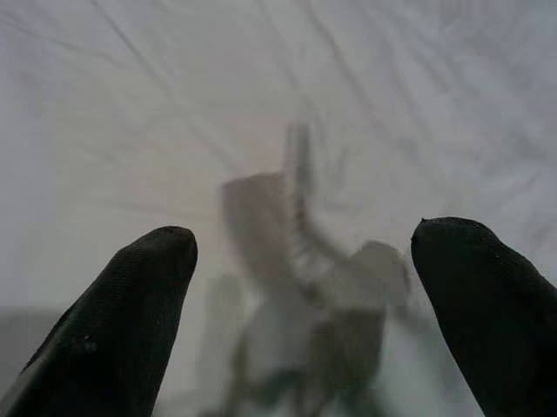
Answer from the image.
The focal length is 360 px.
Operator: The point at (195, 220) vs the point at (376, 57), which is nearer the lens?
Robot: point at (195, 220)
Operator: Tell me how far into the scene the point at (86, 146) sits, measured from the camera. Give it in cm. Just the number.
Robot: 14.8
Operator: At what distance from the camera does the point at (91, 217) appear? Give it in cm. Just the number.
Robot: 13.9
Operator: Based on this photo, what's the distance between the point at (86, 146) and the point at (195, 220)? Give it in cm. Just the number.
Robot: 5.5
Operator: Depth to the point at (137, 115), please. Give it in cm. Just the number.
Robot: 15.9
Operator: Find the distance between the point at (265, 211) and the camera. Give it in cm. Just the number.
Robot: 16.0
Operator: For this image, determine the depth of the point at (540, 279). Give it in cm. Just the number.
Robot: 6.7
